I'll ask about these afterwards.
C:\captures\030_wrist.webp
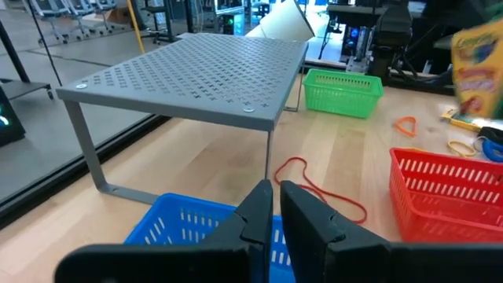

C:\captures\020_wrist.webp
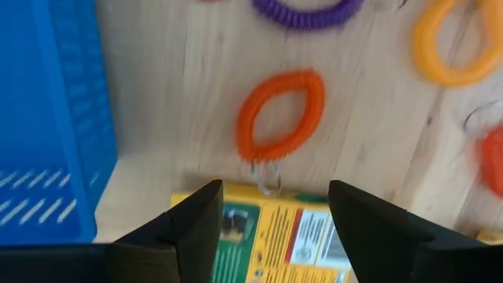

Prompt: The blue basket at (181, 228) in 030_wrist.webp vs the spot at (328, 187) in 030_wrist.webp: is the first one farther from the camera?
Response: No

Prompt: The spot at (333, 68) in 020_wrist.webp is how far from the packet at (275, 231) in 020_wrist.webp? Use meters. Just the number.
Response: 0.099

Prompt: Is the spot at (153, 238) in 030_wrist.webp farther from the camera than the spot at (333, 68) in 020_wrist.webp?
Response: Yes

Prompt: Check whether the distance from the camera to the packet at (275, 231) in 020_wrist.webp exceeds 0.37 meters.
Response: No

